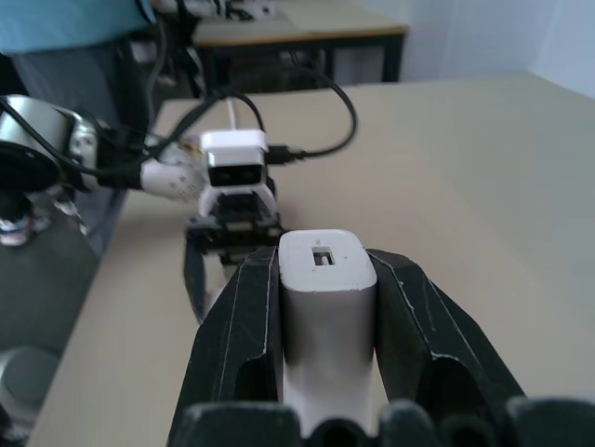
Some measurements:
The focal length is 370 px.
| farther target (the surface at 454,14, the surface at 283,244) | The surface at 454,14 |
| camera-nearest of the surface at 39,45 and the surface at 277,151 | The surface at 277,151 |
| sensor-to-surface at 70,188 distance | 0.36 metres |
| farther item, the surface at 233,159 vs the surface at 90,67 | The surface at 90,67 |
| the surface at 283,244–the surface at 454,14 distance | 1.21 metres |
| d(the surface at 39,45, the surface at 70,188) | 0.72 metres |
